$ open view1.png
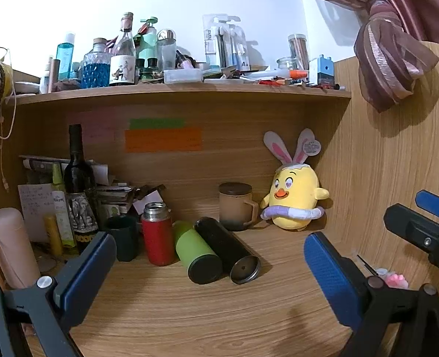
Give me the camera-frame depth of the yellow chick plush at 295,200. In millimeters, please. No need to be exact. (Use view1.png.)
544 mm.
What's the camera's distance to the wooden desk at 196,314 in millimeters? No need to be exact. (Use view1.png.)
310 mm.
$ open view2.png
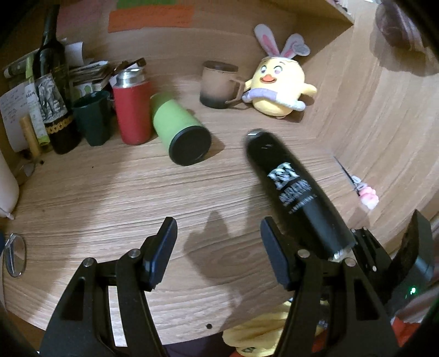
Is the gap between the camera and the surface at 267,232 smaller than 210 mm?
Yes.
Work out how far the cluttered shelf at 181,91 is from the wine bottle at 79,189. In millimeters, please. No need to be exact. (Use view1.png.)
272 mm.
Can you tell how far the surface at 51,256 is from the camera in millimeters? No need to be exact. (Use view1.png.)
401 mm.
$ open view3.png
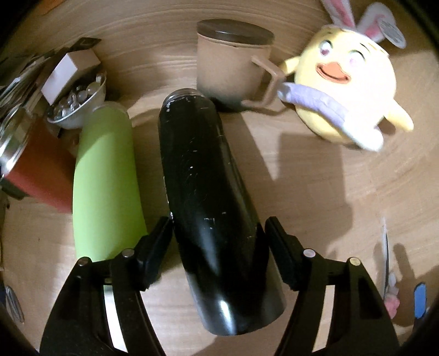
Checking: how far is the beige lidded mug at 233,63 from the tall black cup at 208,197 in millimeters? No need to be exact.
141 mm.
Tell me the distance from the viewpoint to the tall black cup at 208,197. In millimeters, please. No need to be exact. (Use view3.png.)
100 mm.
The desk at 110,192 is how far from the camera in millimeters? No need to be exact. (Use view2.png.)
192 mm.
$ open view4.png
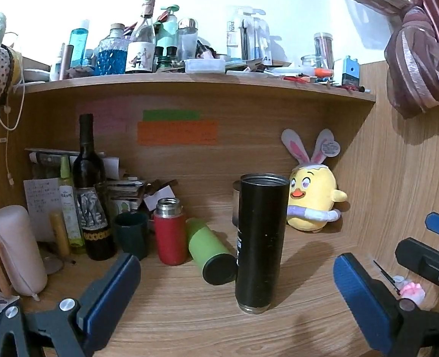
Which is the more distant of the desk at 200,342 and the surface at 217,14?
The surface at 217,14.
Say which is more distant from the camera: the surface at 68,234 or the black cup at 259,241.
The surface at 68,234.
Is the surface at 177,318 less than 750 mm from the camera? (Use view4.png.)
Yes.
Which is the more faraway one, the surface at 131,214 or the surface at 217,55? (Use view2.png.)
The surface at 217,55.
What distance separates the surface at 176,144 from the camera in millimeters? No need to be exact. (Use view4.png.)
593 mm.
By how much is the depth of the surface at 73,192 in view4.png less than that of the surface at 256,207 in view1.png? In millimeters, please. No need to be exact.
154 mm.
